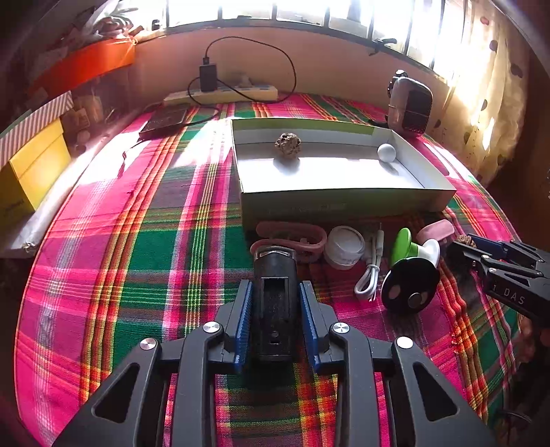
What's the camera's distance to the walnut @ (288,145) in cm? 21.0
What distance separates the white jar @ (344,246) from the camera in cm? 13.3
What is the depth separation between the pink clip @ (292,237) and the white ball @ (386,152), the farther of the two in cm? 10.0
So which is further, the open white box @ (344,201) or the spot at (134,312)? open white box @ (344,201)
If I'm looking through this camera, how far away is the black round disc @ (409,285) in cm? 11.4
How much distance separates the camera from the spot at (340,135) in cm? 26.1
